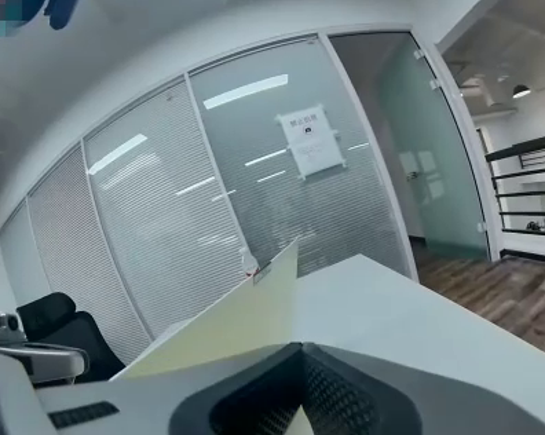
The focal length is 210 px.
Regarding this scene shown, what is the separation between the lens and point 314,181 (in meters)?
1.370

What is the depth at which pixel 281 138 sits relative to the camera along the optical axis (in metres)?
1.389

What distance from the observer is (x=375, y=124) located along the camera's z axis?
2.102 meters

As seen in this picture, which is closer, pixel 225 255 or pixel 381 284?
pixel 381 284

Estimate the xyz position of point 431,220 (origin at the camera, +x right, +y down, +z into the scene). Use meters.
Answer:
(1.770, -0.006, 1.944)

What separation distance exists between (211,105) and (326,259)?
4.462ft

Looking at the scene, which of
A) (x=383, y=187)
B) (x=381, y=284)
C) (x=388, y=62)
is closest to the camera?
(x=381, y=284)

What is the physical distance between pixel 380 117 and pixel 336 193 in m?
1.415

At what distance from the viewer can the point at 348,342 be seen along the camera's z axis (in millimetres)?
338

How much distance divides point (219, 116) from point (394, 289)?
58.51 inches

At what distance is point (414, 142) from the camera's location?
1.784m

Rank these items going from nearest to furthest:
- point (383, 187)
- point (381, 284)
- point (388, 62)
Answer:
point (381, 284) < point (383, 187) < point (388, 62)

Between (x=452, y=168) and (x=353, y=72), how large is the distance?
1.331 metres

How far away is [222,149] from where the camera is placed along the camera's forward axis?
55.88 inches

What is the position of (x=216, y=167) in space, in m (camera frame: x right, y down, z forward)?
(-0.376, -0.339, 1.409)

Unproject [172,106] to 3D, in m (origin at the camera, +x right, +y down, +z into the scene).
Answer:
(-0.752, -0.830, 1.454)

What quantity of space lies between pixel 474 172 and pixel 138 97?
2785mm

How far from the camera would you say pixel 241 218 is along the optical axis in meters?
1.403

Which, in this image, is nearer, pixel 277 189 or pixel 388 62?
pixel 277 189

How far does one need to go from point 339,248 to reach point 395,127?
62.74 inches

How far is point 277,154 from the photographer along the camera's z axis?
139.0cm

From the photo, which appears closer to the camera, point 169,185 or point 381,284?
point 381,284

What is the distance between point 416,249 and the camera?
236.5 cm
